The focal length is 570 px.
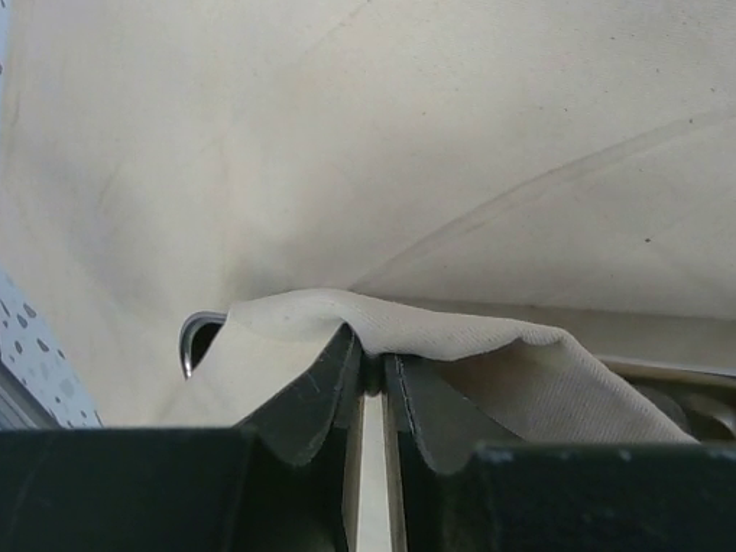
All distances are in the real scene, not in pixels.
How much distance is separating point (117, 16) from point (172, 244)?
11.2 cm

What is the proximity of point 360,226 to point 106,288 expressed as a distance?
221mm

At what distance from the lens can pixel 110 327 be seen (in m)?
0.378

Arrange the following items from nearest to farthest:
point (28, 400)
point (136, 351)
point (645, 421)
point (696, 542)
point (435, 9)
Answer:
point (696, 542) → point (645, 421) → point (435, 9) → point (136, 351) → point (28, 400)

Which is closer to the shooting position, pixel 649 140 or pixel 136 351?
pixel 649 140

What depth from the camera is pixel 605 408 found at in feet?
0.452

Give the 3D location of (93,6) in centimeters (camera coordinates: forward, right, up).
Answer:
(27.2, -13.3, 13.1)

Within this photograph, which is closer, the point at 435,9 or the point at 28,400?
the point at 435,9

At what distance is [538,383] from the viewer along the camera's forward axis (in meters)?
0.143

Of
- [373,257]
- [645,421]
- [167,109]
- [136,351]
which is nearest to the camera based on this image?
[645,421]

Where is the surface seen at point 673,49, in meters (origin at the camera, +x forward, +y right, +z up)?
(0.138, 0.076, 0.056)

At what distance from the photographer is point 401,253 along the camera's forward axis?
0.694 ft

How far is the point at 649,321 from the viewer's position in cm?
16.0

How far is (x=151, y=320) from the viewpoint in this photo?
342 millimetres

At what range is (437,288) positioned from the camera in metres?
0.207

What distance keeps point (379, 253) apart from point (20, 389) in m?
0.502

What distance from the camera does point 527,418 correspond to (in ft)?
0.482

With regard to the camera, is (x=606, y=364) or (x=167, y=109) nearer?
(x=606, y=364)

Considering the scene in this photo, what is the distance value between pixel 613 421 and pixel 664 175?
6.6 centimetres

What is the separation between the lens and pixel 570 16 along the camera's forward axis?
0.489 feet

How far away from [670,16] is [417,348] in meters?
0.103

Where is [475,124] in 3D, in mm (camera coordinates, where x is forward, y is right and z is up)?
(176, 33, 47)

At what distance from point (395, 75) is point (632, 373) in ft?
0.384
